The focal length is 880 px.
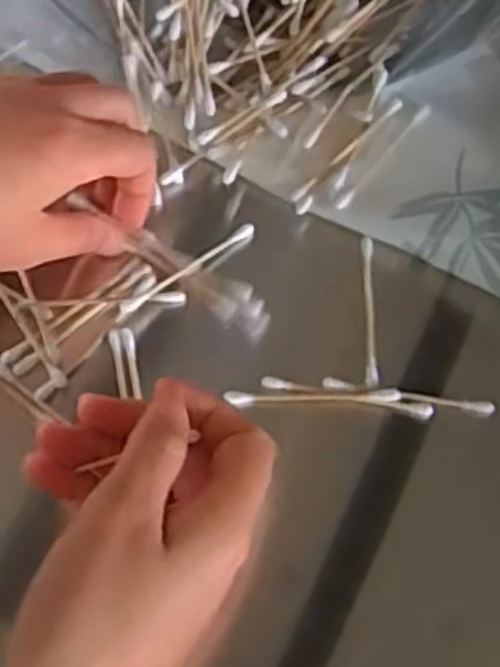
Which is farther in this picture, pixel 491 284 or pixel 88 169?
pixel 491 284

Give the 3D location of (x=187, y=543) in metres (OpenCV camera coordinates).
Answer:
(-0.019, 0.063, 0.272)

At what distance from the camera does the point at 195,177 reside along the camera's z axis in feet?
1.380

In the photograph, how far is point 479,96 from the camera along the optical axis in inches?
16.58

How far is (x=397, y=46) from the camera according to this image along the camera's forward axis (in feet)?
1.357

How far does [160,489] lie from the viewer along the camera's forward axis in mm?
276

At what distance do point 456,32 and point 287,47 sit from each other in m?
0.080

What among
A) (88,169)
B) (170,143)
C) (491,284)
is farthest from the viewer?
(170,143)

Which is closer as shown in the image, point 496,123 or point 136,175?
point 136,175

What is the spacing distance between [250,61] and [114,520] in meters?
0.242

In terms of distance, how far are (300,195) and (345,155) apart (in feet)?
0.092

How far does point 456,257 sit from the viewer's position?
0.381 m

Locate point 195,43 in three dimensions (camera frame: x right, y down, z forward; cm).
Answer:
(-2.6, -13.8, 41.3)

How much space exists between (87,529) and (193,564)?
0.109 ft

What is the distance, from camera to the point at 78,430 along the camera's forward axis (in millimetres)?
326

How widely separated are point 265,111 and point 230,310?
0.321ft

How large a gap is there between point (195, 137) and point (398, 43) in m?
0.108

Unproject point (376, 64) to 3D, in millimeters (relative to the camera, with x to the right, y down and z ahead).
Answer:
(60, -128, 410)

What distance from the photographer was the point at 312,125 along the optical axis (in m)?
0.404

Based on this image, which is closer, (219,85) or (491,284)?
(491,284)

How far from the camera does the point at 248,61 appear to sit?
418 millimetres

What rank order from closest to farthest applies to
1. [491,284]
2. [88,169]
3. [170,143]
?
[88,169] → [491,284] → [170,143]

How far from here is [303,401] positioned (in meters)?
0.371
